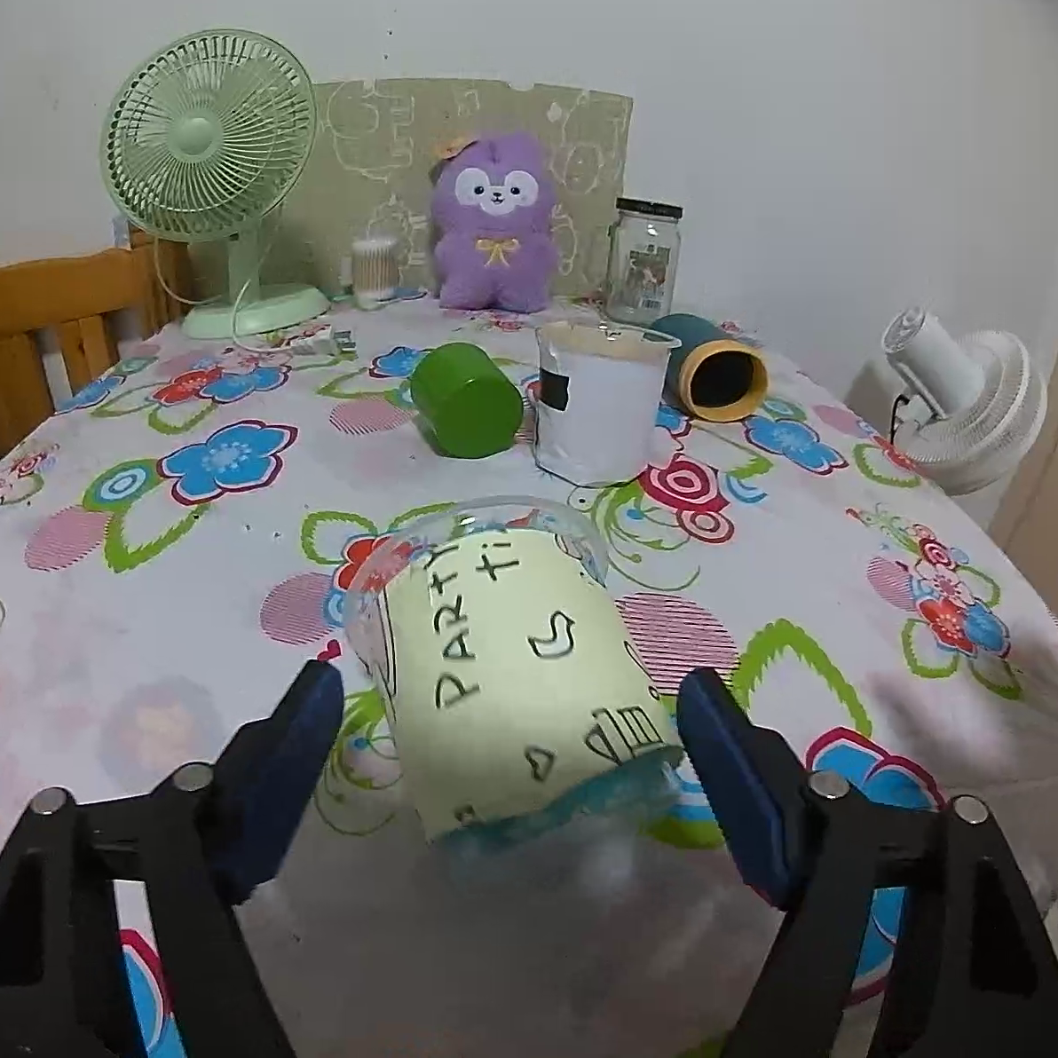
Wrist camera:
closer to camera: the green cup at column 466, row 402 or the green fan at column 209, row 171? the green cup
Hey, how wide's the white paper cup at column 604, row 402? 6.2cm
What depth does the camera see the flowered tablecloth at column 146, row 544 at? 21.7cm
Judging from the image, how far is the green fan at column 209, row 171 from the flowered tablecloth at column 146, row 544? 35.9cm
